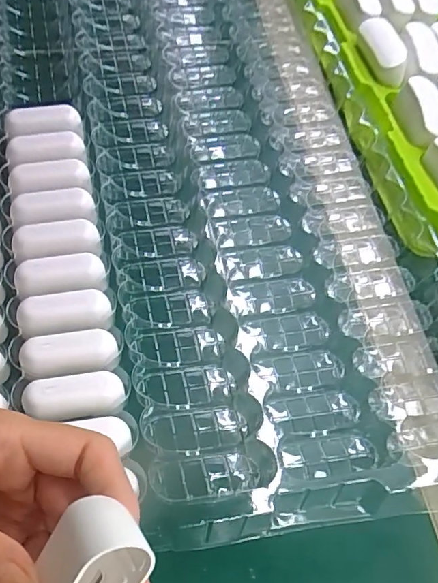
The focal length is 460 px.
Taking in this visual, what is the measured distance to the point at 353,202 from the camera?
43.1 cm

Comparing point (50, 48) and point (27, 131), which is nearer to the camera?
point (27, 131)

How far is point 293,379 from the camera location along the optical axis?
32.7 cm

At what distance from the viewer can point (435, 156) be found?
44.0 centimetres

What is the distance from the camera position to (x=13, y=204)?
0.347 m

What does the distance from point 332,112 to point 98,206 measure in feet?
0.791

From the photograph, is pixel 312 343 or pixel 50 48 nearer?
pixel 312 343

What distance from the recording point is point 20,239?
328mm

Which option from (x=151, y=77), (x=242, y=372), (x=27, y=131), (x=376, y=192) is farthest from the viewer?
(x=151, y=77)

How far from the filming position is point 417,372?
345 millimetres

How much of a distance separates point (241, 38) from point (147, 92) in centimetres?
11.1

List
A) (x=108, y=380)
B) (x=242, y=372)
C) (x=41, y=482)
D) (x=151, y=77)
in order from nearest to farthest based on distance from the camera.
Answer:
(x=41, y=482), (x=108, y=380), (x=242, y=372), (x=151, y=77)

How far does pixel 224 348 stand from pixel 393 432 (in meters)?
0.121

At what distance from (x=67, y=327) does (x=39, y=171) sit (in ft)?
0.459

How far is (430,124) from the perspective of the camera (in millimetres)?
444

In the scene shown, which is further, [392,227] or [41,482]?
[392,227]

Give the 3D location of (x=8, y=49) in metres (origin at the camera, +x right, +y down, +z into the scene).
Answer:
(-0.207, -0.225, 0.476)

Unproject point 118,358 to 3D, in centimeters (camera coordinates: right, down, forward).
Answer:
(-6.6, 4.4, 29.0)

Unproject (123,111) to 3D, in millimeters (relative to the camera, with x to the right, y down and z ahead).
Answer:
(-92, -154, 453)

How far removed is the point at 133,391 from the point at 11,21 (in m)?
0.422

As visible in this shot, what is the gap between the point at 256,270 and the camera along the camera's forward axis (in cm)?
37.5

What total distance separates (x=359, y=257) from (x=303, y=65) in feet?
0.738

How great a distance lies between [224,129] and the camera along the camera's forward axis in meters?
0.463
